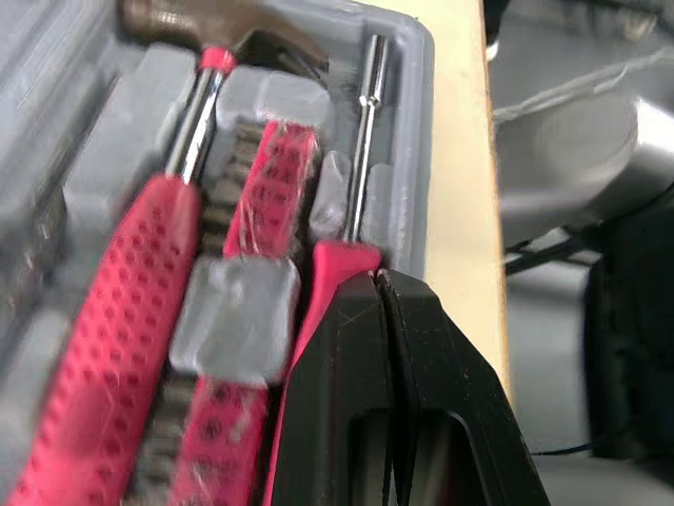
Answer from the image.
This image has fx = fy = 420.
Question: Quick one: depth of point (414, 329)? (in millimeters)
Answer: 68 millimeters

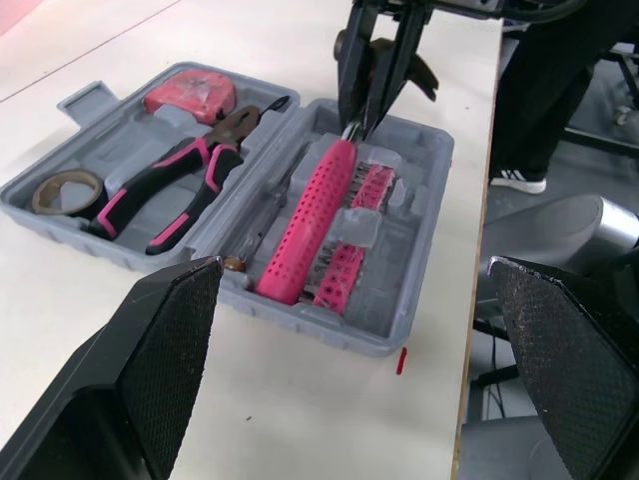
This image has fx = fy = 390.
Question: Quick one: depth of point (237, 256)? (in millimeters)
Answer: 224 millimeters

